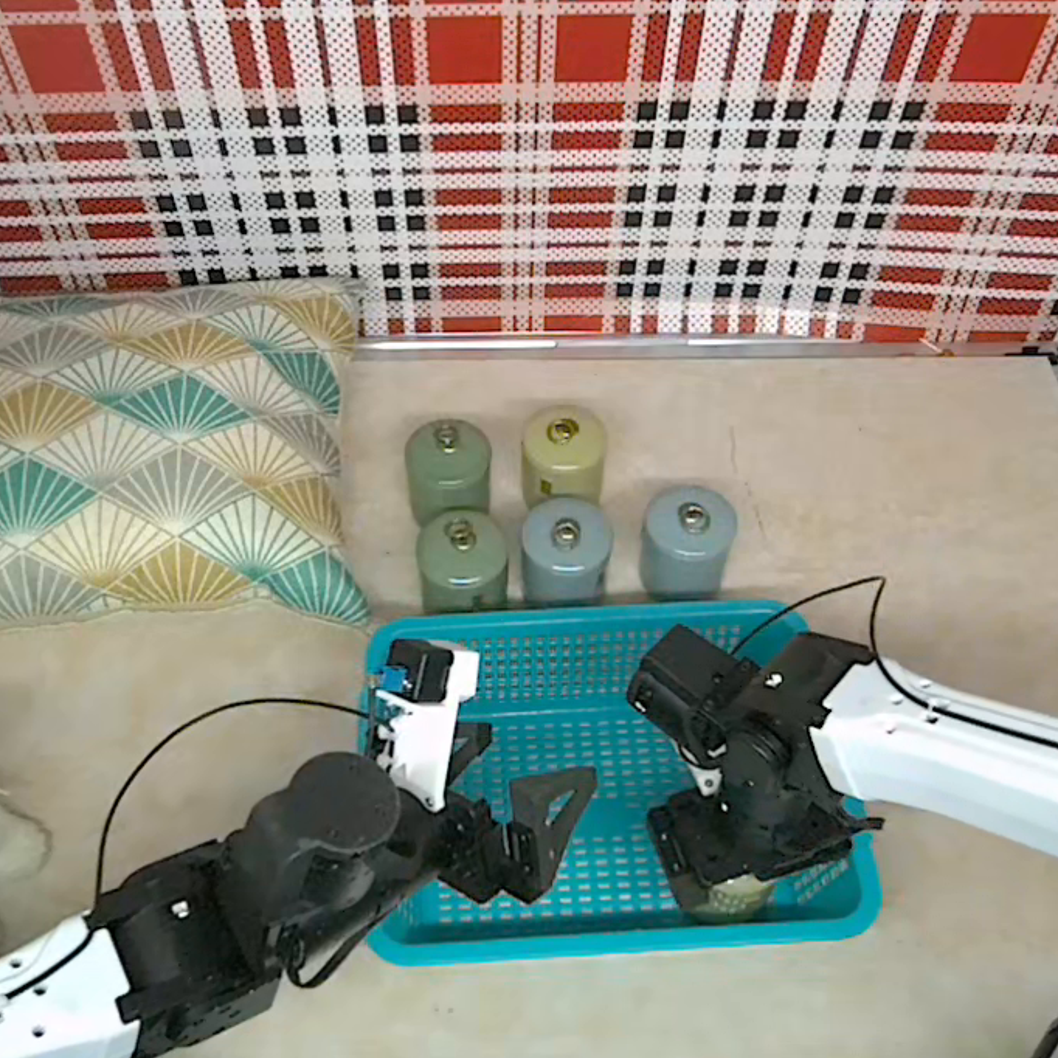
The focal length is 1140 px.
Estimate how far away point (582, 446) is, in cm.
105.1
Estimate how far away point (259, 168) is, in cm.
112.3
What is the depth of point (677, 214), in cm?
117.6
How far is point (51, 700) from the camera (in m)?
1.000
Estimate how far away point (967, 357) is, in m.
1.264
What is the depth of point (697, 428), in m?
1.182
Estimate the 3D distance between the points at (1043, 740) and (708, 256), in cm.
78.3
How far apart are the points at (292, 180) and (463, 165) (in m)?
0.170
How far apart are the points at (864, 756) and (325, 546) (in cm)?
49.3
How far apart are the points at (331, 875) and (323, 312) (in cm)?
68.2
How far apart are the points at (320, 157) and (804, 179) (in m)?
0.481
